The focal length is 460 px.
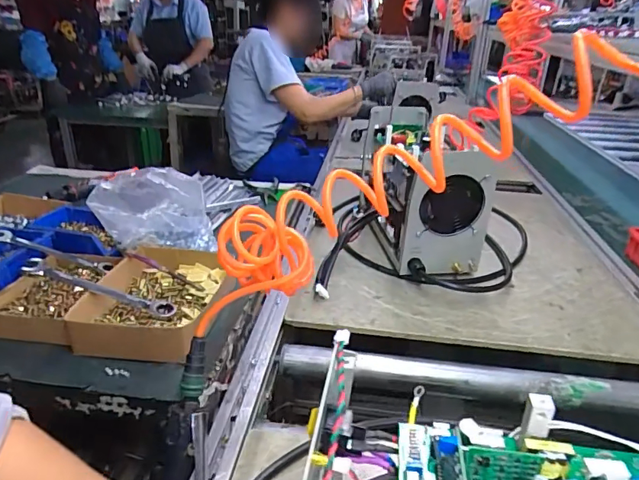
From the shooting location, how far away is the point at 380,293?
2.591 ft

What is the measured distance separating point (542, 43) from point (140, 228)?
4.250ft

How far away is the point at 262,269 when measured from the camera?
0.503 metres

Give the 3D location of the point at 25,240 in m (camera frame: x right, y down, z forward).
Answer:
(-0.471, 0.001, 0.733)

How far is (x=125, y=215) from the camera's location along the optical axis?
0.766 m

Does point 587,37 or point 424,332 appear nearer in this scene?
point 587,37

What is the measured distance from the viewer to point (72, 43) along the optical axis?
7.443ft

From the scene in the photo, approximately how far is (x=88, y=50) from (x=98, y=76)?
12.8 cm

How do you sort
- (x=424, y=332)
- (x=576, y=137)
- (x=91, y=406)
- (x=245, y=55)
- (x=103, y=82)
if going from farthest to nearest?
(x=103, y=82) → (x=576, y=137) → (x=245, y=55) → (x=424, y=332) → (x=91, y=406)

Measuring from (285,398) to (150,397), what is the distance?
0.565 feet

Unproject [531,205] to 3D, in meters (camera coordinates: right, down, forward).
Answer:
(0.569, -0.093, 1.221)

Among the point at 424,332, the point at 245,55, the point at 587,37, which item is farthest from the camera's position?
the point at 245,55

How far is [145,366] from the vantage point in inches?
23.30

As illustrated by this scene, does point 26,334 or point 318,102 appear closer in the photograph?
point 26,334

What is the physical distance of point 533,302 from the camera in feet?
2.588

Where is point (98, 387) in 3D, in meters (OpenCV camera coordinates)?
(-0.266, 0.178, 0.551)

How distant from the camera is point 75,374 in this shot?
1.865 feet

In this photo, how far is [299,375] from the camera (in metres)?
0.636

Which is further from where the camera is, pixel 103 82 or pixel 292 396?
pixel 103 82

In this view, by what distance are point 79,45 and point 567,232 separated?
2314mm

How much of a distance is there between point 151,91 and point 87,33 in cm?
39.6

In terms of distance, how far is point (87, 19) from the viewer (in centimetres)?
230.4

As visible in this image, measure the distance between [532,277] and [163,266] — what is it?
0.673 meters
